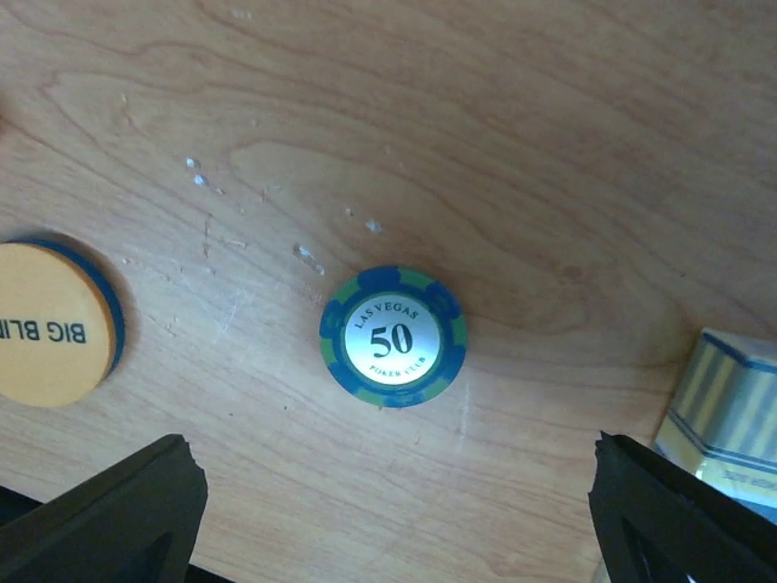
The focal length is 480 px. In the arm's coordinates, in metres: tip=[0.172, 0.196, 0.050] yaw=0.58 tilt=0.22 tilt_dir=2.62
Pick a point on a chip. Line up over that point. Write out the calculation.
Chip: pixel (392, 333)
Spot straight below the gripper: (408, 380)
Gap right in the image ≈ -0.004 m
Gap up in the image ≈ 0.014 m
Image right, in the arm's axes = (cos(yaw), sin(yaw)) = (cos(0.58), sin(0.58)) = (0.836, 0.548)
Image up, in the arm's axes = (-sin(yaw), cos(yaw)) = (-0.548, 0.836)
Move = gap right · image right + gap up · image up = -0.004 · (0.836, 0.548) + 0.014 · (-0.548, 0.836) = (-0.011, 0.010) m
Target = tip + move = (0.172, 0.196) + (-0.011, 0.010) = (0.161, 0.206) m
Distance to move = √((-0.011)² + 0.010²) = 0.015 m
Lined up already (within 0.02 m)? 0.015 < 0.02, so yes
